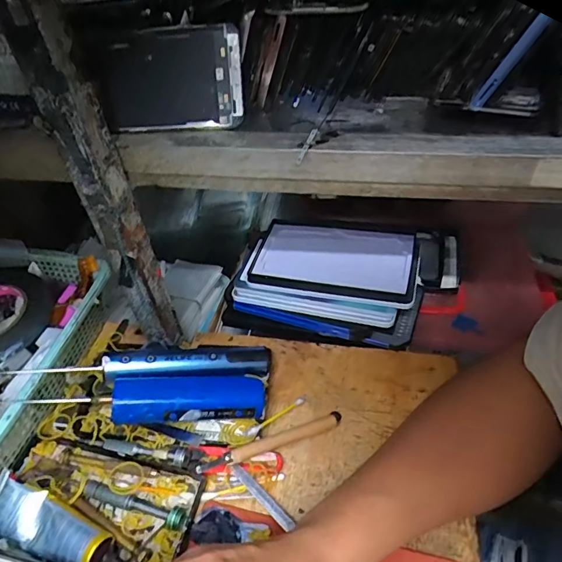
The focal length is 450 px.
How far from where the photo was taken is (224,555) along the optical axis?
0.821 ft

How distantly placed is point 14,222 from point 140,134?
54.1 cm

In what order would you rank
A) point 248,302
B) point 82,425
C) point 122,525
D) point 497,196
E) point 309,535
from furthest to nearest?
1. point 248,302
2. point 82,425
3. point 122,525
4. point 497,196
5. point 309,535

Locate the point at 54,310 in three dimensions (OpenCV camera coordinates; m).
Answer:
(-0.232, 0.030, 0.462)

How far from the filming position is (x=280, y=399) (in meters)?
0.434

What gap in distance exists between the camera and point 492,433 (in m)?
0.323

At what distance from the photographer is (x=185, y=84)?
0.339 m

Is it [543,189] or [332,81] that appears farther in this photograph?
[332,81]

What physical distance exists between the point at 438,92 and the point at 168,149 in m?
0.199

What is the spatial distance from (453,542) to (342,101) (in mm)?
348

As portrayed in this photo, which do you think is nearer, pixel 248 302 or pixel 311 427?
pixel 311 427

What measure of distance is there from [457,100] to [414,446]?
0.794 ft

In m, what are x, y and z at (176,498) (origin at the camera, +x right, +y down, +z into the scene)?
(-0.086, 0.180, 0.371)

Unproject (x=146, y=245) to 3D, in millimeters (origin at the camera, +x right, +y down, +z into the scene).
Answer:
(-120, -31, 400)

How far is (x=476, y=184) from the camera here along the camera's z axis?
0.311 meters

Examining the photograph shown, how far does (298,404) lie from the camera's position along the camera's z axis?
0.423m

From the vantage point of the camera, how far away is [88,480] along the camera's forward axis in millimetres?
383

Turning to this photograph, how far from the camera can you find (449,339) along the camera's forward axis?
491 mm

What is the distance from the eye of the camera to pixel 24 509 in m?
0.354

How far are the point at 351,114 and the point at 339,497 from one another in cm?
27.6

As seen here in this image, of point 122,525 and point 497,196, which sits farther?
point 122,525

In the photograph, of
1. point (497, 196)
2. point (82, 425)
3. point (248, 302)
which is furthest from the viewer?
point (248, 302)

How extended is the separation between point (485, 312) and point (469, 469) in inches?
9.89
